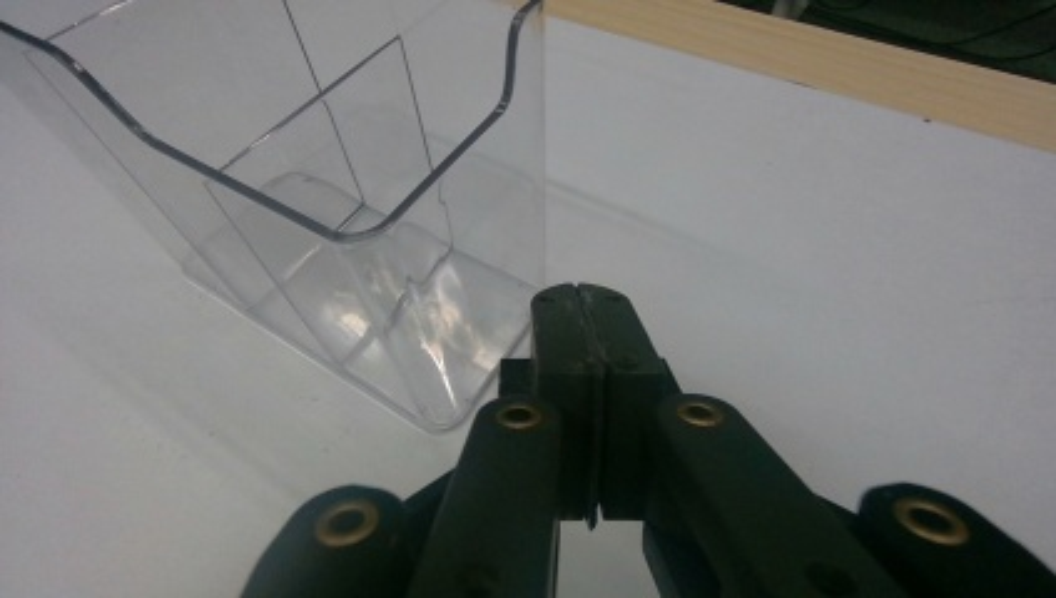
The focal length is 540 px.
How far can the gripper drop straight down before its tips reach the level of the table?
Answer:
~5.6 cm.
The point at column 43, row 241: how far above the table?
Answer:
~0.0 cm.
